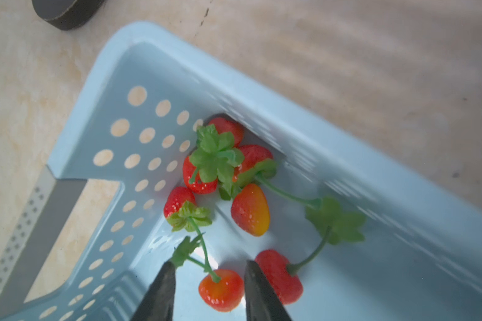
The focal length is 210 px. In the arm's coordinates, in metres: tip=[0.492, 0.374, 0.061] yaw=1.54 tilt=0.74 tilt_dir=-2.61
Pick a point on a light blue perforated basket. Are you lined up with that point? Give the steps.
Light blue perforated basket: at (429, 267)
Spot straight below the gripper: (237, 241)
Error right in the picture ≈ 0.086 m
Error up in the picture ≈ 0.001 m
Picture right, in the arm's axes = (cos(yaw), sin(yaw)) = (cos(1.54), sin(1.54)) = (0.031, 1.000)
Picture up, in the arm's axes = (-sin(yaw), cos(yaw)) = (-1.000, 0.031)
Move = error right · picture right + error up · picture up = 0.086 · (0.031, 1.000) + 0.001 · (-1.000, 0.031) = (0.002, 0.086) m
Target = tip + move = (0.492, 0.374) + (0.002, 0.086) = (0.494, 0.460) m
Distance to move = √(0.002² + 0.086²) = 0.086 m
Lined up (within 0.02 m)? 0.086 ≥ 0.02, so no
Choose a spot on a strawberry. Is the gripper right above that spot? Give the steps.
Strawberry: at (250, 212)
Spot straight below the gripper: (237, 241)
Error right in the picture ≈ 0.013 m
Error up in the picture ≈ 0.019 m
Picture right, in the arm's axes = (cos(yaw), sin(yaw)) = (cos(1.54), sin(1.54)) = (0.031, 1.000)
Picture up, in the arm's axes = (-sin(yaw), cos(yaw)) = (-1.000, 0.031)
Move = error right · picture right + error up · picture up = 0.013 · (0.031, 1.000) + 0.019 · (-1.000, 0.031) = (-0.019, 0.014) m
Target = tip + move = (0.492, 0.374) + (-0.019, 0.014) = (0.473, 0.388) m
Distance to move = √((-0.019)² + 0.014²) = 0.024 m
Lined up (within 0.02 m)? 0.024 ≥ 0.02, so no
